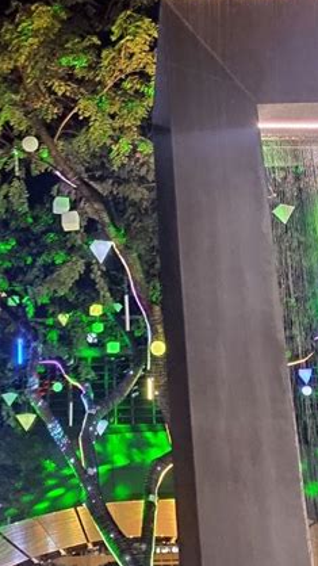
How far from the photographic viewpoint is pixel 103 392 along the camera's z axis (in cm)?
2424

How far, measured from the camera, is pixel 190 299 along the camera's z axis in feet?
13.5

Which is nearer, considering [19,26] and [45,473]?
[19,26]

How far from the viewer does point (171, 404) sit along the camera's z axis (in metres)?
4.30

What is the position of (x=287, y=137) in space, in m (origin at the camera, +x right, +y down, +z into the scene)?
(0.72, -0.82, 4.80)

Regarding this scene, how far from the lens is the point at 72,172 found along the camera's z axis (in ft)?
37.6

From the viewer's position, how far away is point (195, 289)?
4.13 meters

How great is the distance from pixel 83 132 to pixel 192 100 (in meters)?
6.80

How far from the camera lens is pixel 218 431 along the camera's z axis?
395 cm

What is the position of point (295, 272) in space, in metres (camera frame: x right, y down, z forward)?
(1.82, -0.14, 11.55)

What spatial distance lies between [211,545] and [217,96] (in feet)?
7.28

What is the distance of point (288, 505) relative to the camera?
12.8ft

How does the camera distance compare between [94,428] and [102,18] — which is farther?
[94,428]

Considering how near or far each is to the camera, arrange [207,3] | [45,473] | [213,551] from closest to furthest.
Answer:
[213,551], [207,3], [45,473]

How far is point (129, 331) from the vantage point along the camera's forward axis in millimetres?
14103

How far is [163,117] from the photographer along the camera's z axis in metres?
4.79

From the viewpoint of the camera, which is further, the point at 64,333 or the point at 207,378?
the point at 64,333

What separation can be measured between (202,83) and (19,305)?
10.2 metres

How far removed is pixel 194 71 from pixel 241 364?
5.17 ft

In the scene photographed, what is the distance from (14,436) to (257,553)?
15.8 m

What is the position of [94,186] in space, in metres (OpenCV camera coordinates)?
(-0.90, -1.35, 11.81)

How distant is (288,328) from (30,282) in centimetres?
431

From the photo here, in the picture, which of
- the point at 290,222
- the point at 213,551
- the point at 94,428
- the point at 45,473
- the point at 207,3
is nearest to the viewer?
the point at 213,551
